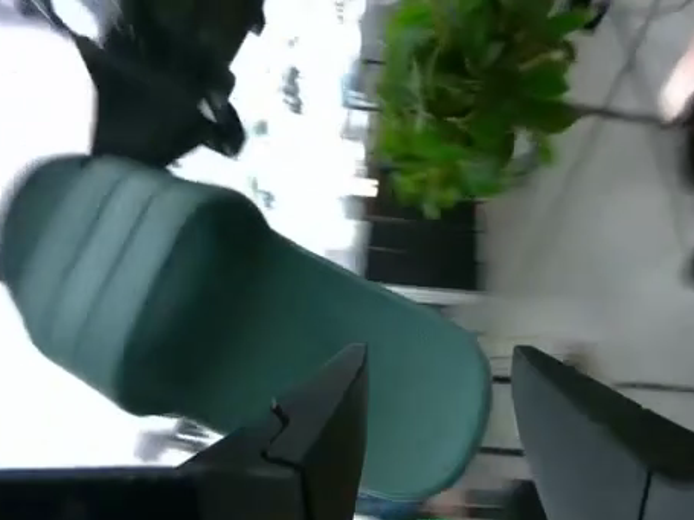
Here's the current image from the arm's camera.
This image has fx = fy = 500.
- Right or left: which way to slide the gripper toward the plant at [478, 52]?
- right
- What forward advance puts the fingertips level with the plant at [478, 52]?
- 32.5 centimetres
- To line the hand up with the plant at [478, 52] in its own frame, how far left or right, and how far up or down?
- right by 5.2 centimetres / up by 9.1 centimetres
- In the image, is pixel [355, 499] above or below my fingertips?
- below
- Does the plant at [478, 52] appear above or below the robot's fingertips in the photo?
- above
